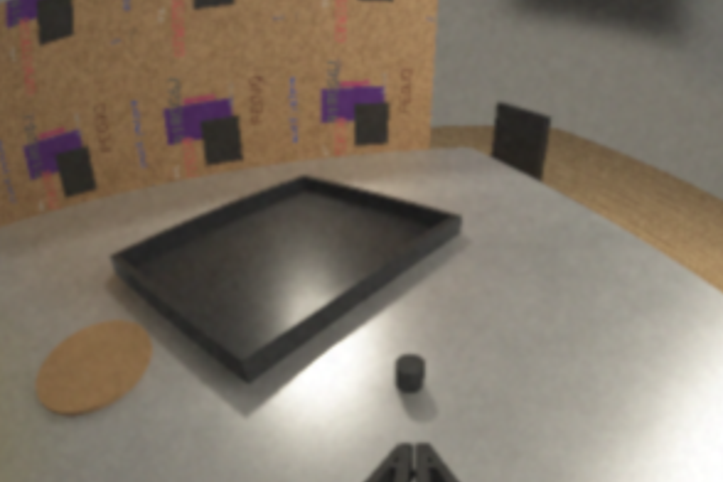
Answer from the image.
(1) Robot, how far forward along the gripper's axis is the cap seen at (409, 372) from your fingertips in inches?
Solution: 4.0 inches
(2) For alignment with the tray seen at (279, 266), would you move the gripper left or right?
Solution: Left
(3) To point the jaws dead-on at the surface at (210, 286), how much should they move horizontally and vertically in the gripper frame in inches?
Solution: 6.8 inches left, 2.5 inches up
